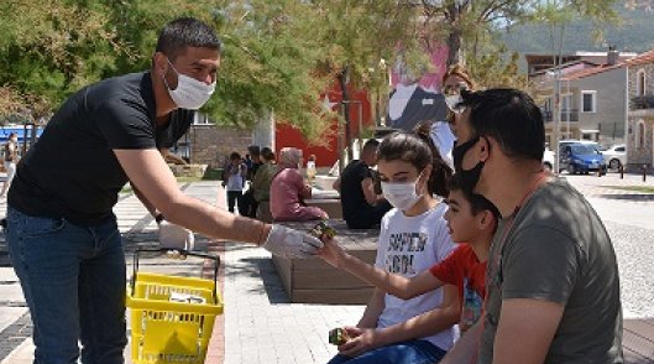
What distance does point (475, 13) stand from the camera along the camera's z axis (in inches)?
607

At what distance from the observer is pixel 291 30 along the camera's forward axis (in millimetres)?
13735

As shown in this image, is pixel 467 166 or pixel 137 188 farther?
pixel 137 188

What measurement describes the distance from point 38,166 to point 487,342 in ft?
6.36

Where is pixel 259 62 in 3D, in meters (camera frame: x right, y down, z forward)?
(-0.90, -1.58, 12.51)

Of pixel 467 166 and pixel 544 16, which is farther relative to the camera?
pixel 544 16

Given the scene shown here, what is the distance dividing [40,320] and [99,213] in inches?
17.7

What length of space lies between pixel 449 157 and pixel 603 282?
10.1ft

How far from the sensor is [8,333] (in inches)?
277

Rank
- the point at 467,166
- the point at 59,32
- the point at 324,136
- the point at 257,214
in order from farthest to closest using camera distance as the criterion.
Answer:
the point at 324,136 → the point at 257,214 → the point at 59,32 → the point at 467,166

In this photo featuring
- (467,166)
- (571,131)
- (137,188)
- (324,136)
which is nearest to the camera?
(467,166)

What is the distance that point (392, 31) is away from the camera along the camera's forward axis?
17307mm

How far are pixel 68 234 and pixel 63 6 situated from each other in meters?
7.00

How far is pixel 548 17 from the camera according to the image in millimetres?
15427

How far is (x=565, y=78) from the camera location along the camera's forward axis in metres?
73.8

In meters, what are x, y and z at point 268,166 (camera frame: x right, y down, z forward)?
(-0.85, -0.23, 13.79)

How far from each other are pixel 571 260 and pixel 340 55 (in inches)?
731

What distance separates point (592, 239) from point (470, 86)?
3914mm

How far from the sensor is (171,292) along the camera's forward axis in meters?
3.68

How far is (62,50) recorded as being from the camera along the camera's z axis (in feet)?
33.6

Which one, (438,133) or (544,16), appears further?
(544,16)

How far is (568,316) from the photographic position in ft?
6.60

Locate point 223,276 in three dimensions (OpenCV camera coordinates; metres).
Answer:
(-1.12, 1.02, 10.20)
